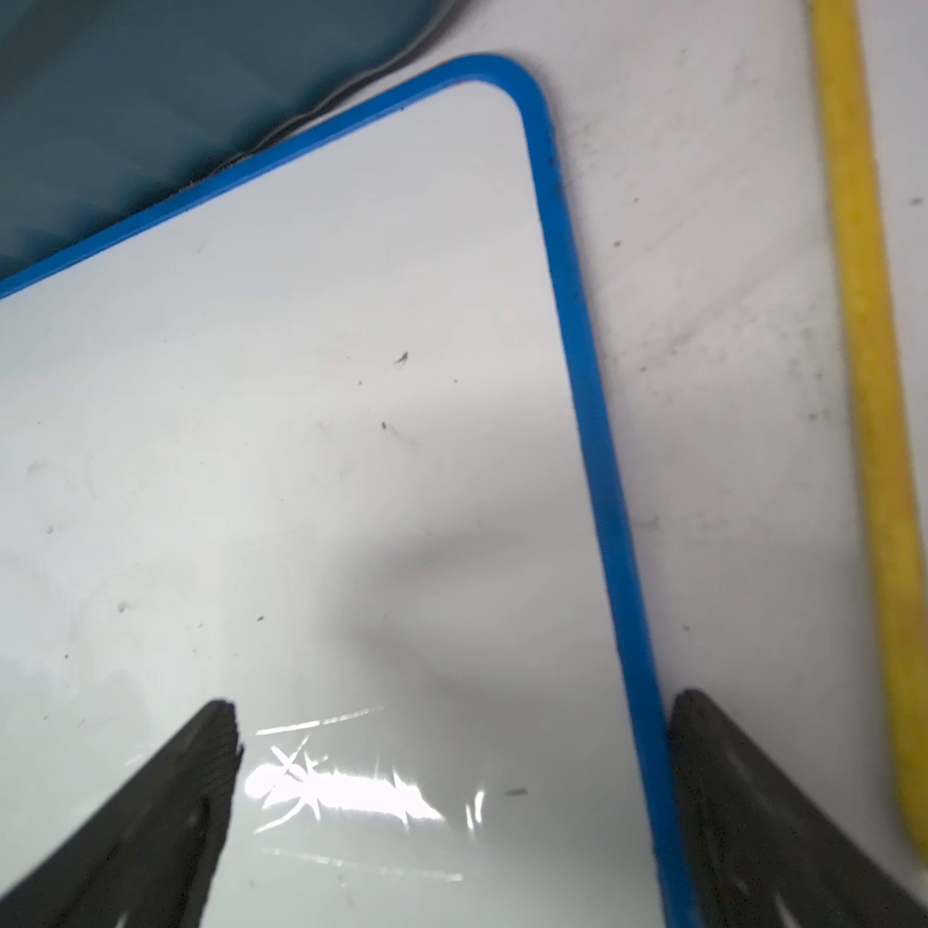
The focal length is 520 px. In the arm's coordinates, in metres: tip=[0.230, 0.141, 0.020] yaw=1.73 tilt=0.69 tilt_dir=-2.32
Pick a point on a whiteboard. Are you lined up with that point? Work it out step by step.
Whiteboard: pixel (235, 465)
Going straight down, the gripper lands at: (489, 706)
Gap right in the picture: about -0.076 m
Gap up in the picture: about 0.049 m
Picture right, in the arm's axes = (cos(yaw), sin(yaw)) = (cos(1.73), sin(1.73)) = (-0.159, 0.987)
Picture up, in the arm's axes = (-sin(yaw), cos(yaw)) = (-0.987, -0.159)
Move = gap right * picture right + gap up * picture up = -0.076 * (-0.159, 0.987) + 0.049 * (-0.987, -0.159) = (-0.036, -0.083) m
New position = tip + move = (0.230, 0.141) + (-0.036, -0.083) = (0.194, 0.058) m
Length of the move = sqrt((-0.036)^2 + (-0.083)^2) = 0.090 m
Lined up (within 0.02 m)? 0.090 >= 0.02, so no
